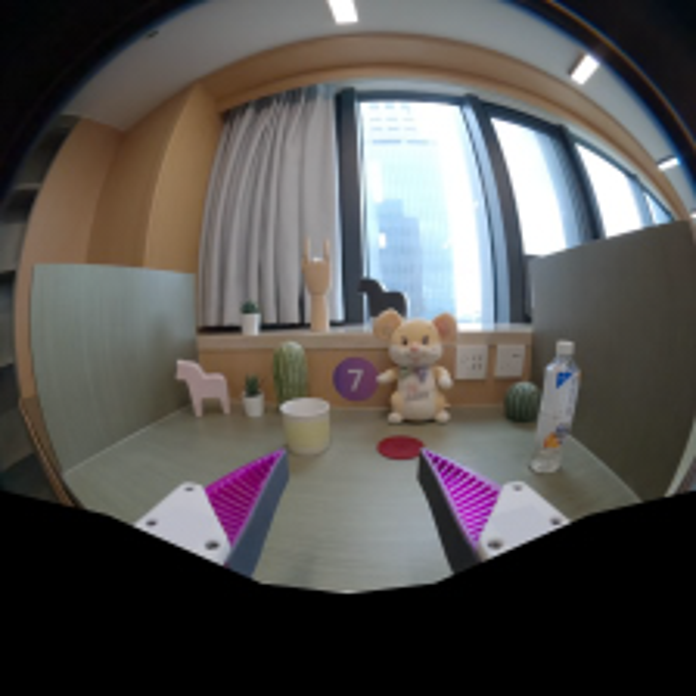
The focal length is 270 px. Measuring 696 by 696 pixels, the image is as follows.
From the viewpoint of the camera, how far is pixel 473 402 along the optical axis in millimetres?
667

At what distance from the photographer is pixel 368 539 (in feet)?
0.845

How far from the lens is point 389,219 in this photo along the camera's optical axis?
1.259 metres

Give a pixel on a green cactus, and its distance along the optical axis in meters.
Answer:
(293, 371), 0.633 meters

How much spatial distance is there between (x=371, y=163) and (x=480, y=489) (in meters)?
1.542

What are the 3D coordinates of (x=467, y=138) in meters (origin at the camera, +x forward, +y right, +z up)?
(1.126, 0.710, 1.247)

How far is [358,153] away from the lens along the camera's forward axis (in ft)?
3.597

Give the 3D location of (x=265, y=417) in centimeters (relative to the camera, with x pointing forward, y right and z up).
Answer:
(65.1, -21.0, -17.9)

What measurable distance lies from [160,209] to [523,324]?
166.3 cm

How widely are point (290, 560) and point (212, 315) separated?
3.167ft

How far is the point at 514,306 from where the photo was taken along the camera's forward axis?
1096 mm

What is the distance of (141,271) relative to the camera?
0.502 meters

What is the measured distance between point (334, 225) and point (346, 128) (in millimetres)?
657

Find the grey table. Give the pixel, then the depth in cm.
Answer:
(343, 514), 30.6 cm

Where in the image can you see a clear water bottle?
(557, 408)

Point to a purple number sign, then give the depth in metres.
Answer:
(355, 377), 0.703 metres

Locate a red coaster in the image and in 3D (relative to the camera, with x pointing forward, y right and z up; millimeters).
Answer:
(399, 448), at (476, 94, -190)

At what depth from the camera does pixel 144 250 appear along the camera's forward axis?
0.733 meters

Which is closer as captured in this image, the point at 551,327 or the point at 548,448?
the point at 548,448

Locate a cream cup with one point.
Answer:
(306, 427)

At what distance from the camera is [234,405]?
0.739 metres

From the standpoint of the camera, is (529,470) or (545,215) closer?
(529,470)
